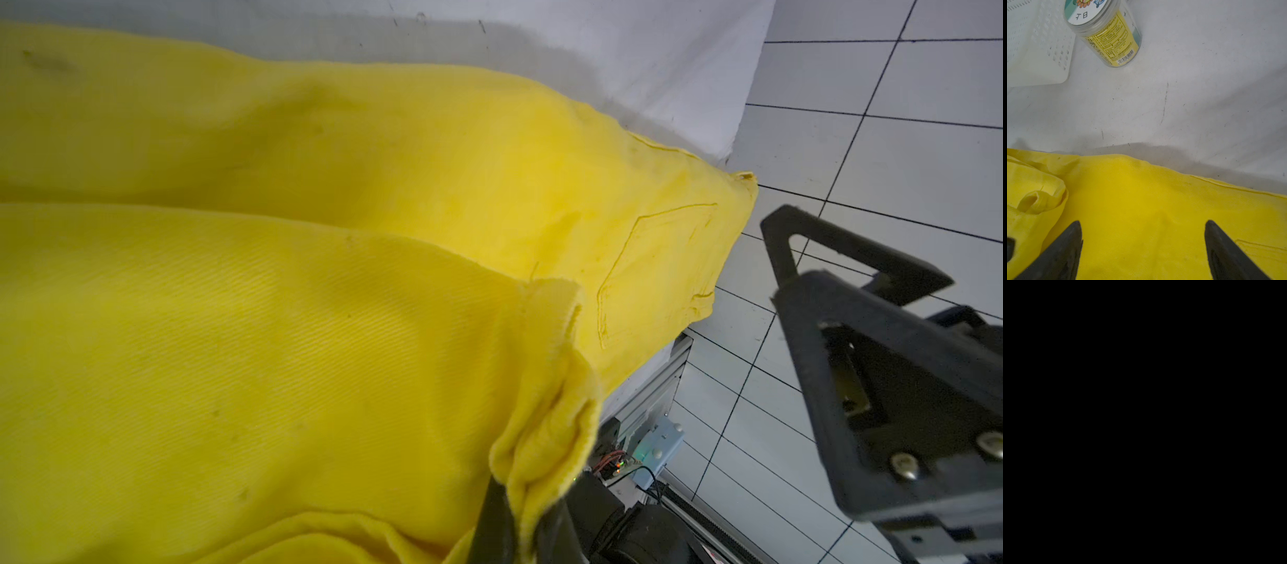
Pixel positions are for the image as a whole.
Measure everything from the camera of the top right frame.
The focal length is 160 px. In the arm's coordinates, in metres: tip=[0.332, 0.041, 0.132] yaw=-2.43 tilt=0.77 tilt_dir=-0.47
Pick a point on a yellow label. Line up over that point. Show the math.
Yellow label: at (1109, 36)
Spot straight below the gripper: (1169, 203)
Offset right in the image: about -0.065 m
Offset up in the image: about 0.203 m
Image right, in the arm's axes = (cos(yaw), sin(yaw)) = (cos(-2.43), sin(-2.43)) = (-0.757, -0.653)
Image up, in the arm's axes = (-sin(yaw), cos(yaw)) = (0.653, -0.757)
Move = offset right * image right + offset up * image up = -0.065 * (-0.757, -0.653) + 0.203 * (0.653, -0.757) = (0.182, -0.111) m
New position = tip + move = (0.332, 0.041) + (0.182, -0.111) = (0.514, -0.070) m
Distance to move = sqrt(0.182^2 + (-0.111)^2) = 0.213 m
Already lined up (within 0.02 m)? 0.213 >= 0.02, so no
